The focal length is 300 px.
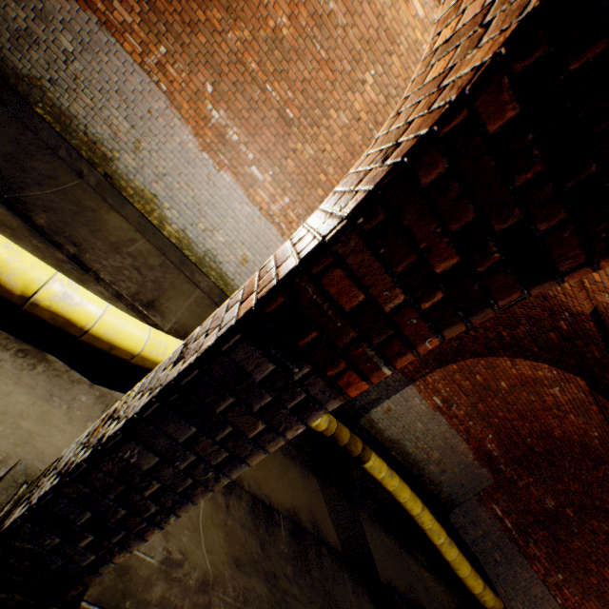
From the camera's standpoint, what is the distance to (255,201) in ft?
18.0

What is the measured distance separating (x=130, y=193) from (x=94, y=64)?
1.84m

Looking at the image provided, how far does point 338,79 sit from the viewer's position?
4.29 meters

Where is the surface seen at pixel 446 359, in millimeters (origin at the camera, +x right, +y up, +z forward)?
(3279, -1261, 7020)

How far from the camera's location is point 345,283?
0.90 m

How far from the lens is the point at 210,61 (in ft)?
15.2

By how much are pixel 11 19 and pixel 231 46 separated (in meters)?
3.09

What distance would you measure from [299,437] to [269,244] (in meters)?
3.70

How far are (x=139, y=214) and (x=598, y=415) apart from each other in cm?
959

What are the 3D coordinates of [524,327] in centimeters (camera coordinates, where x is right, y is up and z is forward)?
(409, -43, 565)

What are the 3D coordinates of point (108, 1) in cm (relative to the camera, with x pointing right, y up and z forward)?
(-279, 432, 434)

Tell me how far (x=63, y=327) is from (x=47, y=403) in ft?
2.20

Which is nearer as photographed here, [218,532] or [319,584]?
[218,532]

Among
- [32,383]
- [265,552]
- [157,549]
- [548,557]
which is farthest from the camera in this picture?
[548,557]

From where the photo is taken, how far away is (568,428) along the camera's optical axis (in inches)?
281

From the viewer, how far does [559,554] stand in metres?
7.46

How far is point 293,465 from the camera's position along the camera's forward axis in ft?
16.9

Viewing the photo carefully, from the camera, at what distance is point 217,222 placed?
557cm

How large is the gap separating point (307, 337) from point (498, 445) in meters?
9.74

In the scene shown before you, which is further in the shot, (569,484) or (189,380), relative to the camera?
(569,484)

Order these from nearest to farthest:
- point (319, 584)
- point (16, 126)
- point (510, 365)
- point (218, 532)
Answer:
point (218, 532) → point (319, 584) → point (16, 126) → point (510, 365)

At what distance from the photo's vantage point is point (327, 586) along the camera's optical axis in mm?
3607

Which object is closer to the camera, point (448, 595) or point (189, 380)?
point (189, 380)
